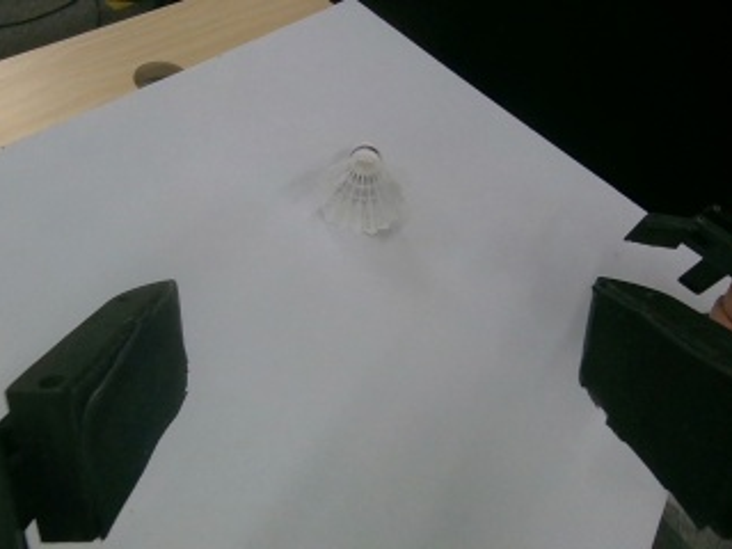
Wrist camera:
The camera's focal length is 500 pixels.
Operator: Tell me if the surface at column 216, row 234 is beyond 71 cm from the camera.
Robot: No.
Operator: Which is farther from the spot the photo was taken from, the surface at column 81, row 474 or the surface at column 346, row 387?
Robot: The surface at column 346, row 387.
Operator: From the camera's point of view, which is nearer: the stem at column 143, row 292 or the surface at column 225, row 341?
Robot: Stem not found.
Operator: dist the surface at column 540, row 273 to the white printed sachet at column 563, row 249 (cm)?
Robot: Not in view.
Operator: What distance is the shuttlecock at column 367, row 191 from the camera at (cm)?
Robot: 40.7 cm.
